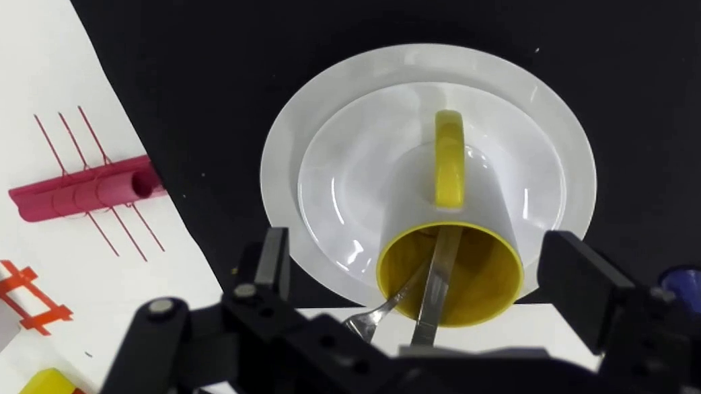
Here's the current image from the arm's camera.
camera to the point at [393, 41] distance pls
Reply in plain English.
The depth of the point at [393, 41] is 30.7 cm.

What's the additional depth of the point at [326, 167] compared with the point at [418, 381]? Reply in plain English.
The depth of the point at [326, 167] exceeds that of the point at [418, 381] by 26.4 cm.

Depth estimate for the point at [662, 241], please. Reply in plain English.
The depth of the point at [662, 241] is 35.3 cm.

